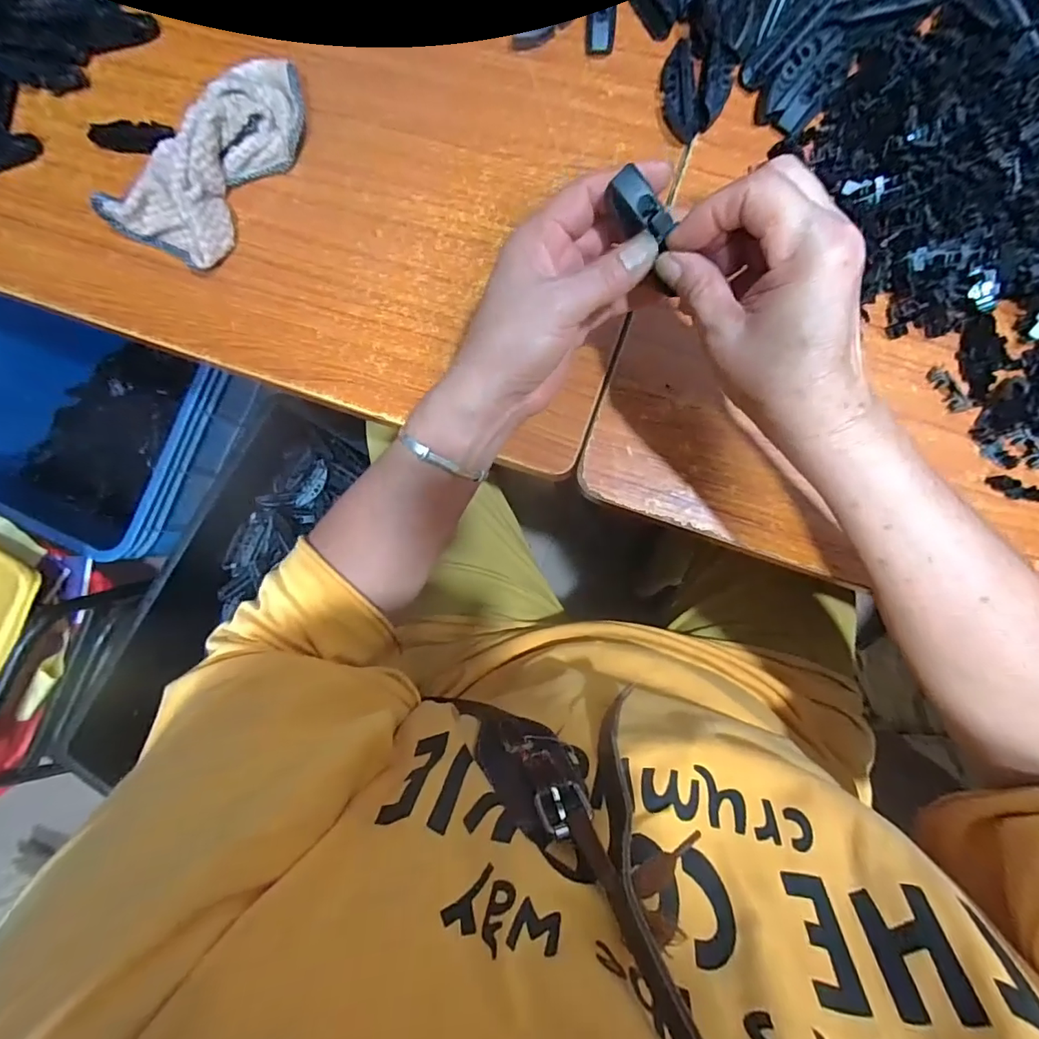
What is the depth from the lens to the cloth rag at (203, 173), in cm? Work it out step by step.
Edges: (121, 235), (295, 67)
True size parallel to the image plane ≈ 19.4 cm
Size in pixels = √((295 - 121)² + (235 - 67)²) = 242 px
Focal length ≈ 500 px
Depth = focal length · true size / size in pixels = 500 · 19.4 / 242 = 40.1 cm
